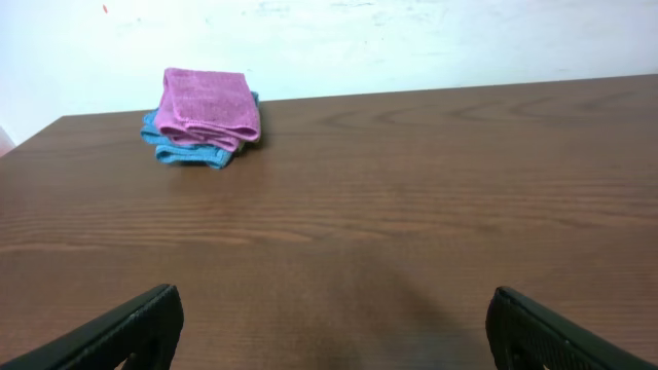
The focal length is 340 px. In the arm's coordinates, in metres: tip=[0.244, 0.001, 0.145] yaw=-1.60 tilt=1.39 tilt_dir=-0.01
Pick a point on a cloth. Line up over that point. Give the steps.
Cloth: pixel (209, 109)
Where the gripper would land: below the image
Offset right in the image: about -0.157 m
Offset up in the image: about 0.328 m
Image right, in the arm's axes = (cos(yaw), sin(yaw)) = (cos(-1.60), sin(-1.60)) = (-0.029, -1.000)
Image up, in the arm's axes = (-sin(yaw), cos(yaw)) = (1.000, -0.029)
Move = offset right * image right + offset up * image up = -0.157 * (-0.029, -1.000) + 0.328 * (1.000, -0.029) = (0.333, 0.147) m
New position = tip + move = (0.244, 0.001) + (0.333, 0.147) = (0.577, 0.148) m
Distance to move = sqrt(0.333^2 + 0.147^2) = 0.364 m
Lined up before moving (within 0.02 m)? 0.364 >= 0.02, so no
